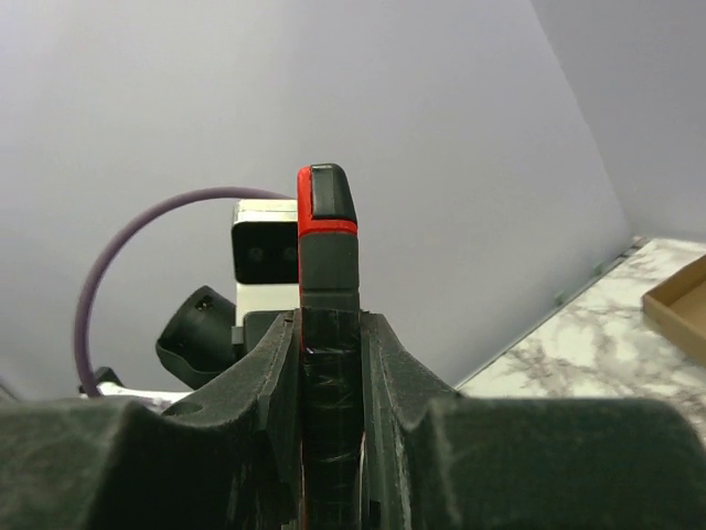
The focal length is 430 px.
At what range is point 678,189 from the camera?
2.361 feet

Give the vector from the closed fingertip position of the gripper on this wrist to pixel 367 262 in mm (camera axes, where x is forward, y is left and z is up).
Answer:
(594, -25, 30)

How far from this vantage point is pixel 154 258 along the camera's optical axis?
65.6 cm

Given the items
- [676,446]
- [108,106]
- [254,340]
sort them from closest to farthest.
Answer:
[676,446] < [254,340] < [108,106]

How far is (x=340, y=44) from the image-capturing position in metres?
0.663

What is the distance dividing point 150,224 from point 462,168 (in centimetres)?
51.9

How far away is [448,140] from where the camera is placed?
739mm

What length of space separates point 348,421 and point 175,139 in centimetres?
62.3

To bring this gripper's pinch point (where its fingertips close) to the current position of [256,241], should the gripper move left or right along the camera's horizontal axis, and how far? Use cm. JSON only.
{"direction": "left", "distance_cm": 4.5}

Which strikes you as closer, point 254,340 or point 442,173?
point 254,340

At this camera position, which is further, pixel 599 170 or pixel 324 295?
pixel 599 170

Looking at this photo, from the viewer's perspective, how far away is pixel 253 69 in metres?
0.639

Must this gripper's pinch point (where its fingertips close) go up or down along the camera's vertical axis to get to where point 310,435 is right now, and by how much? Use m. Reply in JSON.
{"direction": "down", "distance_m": 0.026}

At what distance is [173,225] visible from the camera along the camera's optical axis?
2.146 feet

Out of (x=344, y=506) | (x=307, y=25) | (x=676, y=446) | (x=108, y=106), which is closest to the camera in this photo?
(x=676, y=446)

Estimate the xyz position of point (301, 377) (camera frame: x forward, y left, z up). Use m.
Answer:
(0.118, 0.015, -0.030)

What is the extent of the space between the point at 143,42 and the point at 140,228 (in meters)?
0.260

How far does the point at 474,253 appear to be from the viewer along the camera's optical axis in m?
0.792

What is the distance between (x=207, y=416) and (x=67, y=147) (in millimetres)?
684

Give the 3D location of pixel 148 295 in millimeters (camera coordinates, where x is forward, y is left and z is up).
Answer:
(663, 321, -42)

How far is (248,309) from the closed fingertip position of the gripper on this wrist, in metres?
0.095

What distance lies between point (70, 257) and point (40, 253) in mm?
38

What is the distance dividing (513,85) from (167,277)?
0.664m

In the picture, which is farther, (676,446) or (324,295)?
(324,295)

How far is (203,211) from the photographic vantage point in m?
0.661

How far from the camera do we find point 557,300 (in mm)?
849

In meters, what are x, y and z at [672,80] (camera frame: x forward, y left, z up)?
(0.617, -0.457, 0.272)
